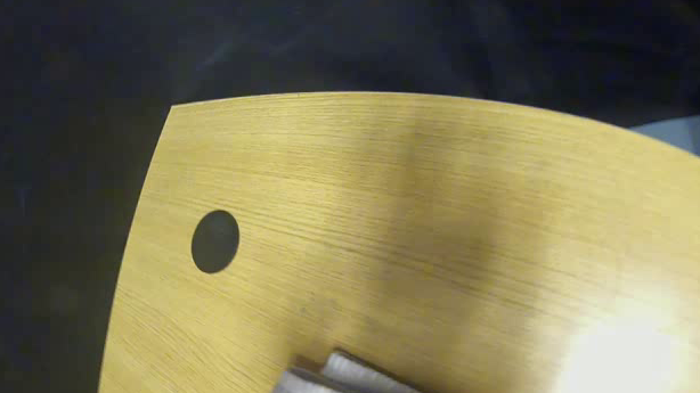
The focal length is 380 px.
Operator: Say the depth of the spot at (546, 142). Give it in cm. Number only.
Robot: 20.4
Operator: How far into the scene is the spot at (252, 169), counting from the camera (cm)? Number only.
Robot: 29.9
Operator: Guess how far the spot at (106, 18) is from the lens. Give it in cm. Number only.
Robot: 28.1
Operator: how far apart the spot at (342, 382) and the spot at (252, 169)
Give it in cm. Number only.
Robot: 20.2
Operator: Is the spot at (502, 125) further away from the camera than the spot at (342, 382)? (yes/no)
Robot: yes
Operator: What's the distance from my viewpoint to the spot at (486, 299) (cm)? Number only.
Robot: 18.8
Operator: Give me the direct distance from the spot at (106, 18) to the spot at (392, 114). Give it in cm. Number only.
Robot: 30.7
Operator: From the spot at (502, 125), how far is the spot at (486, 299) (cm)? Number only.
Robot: 12.1
